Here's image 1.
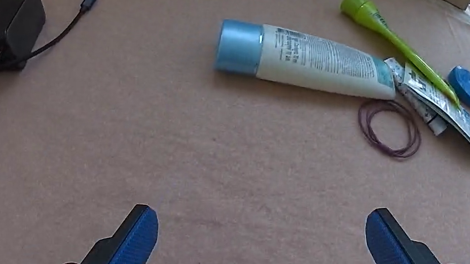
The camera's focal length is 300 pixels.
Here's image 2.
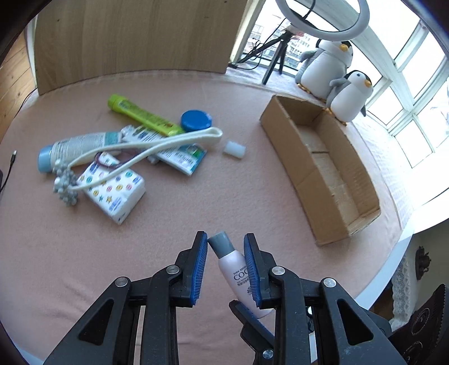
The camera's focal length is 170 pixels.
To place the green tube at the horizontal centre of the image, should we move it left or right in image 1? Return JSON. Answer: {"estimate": "left"}
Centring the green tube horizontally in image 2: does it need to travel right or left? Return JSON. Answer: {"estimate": "right"}
